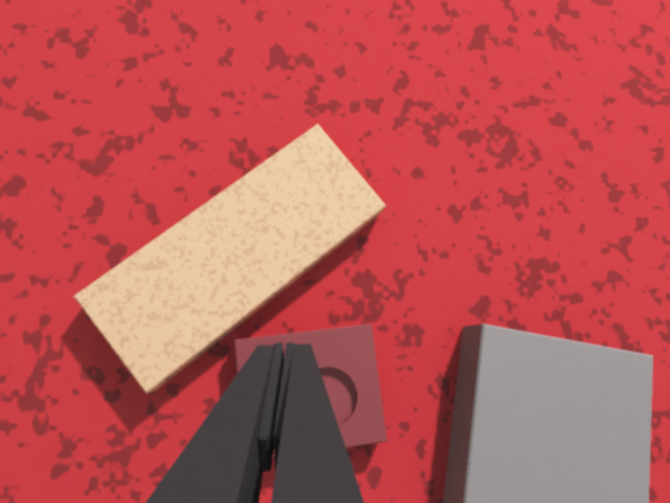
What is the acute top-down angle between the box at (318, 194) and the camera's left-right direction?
39°
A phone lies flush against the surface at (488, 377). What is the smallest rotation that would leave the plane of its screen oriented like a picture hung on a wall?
90°
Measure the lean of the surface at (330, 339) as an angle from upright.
90°
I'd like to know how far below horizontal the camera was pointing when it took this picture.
77°
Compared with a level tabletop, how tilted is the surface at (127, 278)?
0°
